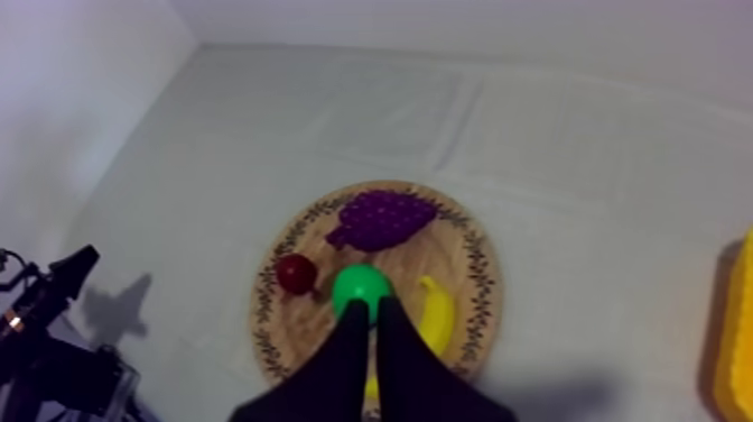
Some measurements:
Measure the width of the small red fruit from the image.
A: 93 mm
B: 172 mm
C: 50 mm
C: 50 mm
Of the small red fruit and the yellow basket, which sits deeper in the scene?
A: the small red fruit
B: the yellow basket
A: the small red fruit
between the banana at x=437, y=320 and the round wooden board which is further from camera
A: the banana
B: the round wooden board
B: the round wooden board
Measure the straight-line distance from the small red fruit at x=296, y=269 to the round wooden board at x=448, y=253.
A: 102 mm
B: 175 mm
B: 175 mm
